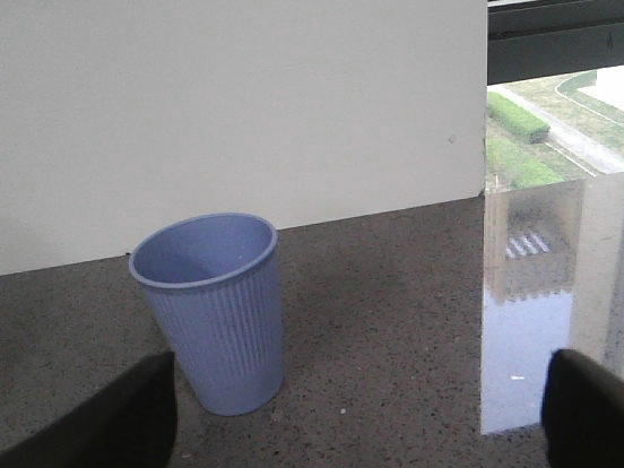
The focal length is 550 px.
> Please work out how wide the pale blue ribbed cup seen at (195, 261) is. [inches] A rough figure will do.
3 inches
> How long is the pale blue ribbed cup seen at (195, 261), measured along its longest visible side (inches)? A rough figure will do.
5 inches
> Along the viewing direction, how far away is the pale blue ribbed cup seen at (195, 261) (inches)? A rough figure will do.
14 inches
